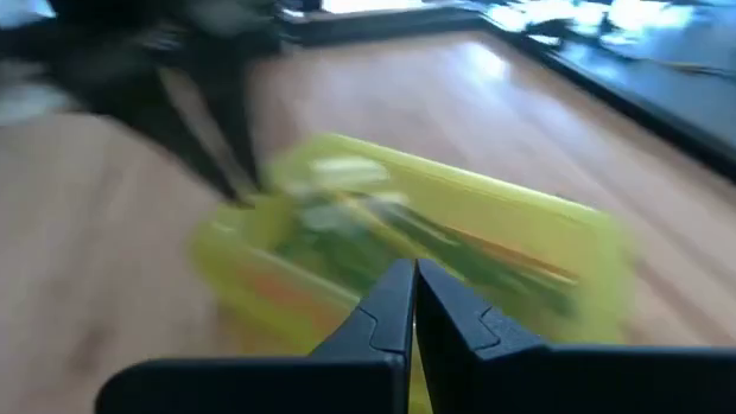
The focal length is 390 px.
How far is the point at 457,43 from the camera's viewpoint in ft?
1.901

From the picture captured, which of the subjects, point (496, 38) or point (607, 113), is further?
point (496, 38)

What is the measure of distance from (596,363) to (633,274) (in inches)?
10.34

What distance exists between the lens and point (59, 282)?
0.841 feet

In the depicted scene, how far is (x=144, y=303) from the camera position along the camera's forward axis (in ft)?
0.796

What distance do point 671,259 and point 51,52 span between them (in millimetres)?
347

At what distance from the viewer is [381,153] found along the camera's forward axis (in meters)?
0.263

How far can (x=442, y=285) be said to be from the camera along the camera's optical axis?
0.084 meters

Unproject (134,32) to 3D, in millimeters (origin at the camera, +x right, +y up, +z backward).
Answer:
(-88, 66, -146)

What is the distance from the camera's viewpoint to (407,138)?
1.247 ft

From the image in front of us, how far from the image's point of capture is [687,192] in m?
0.303

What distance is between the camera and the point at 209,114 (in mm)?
173

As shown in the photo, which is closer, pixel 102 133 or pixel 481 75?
pixel 102 133

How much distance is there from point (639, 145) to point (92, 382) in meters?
0.458

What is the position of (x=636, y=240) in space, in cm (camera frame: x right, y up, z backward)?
(19.2, -2.4, -26.7)

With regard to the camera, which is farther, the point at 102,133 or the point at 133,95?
the point at 102,133

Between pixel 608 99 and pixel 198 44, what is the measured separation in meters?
0.417

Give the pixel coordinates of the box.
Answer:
(404,241)
